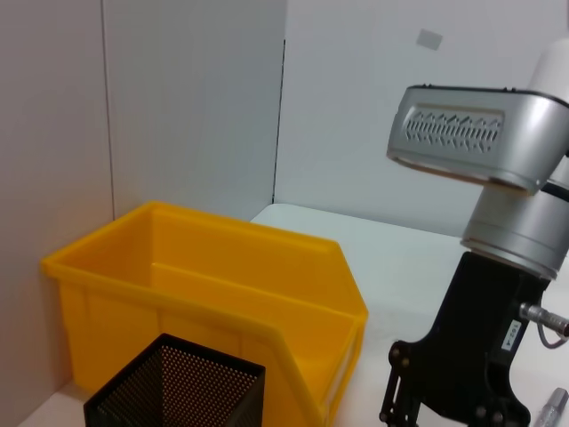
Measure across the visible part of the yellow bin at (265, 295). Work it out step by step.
True size ≈ 24.2 cm
Opposite edges: (58, 283), (360, 345)
Apparent size = √((360 - 58)² + (345 - 283)²) = 308 px
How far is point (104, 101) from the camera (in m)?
0.418
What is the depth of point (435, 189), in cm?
79.3
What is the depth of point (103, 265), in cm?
44.0
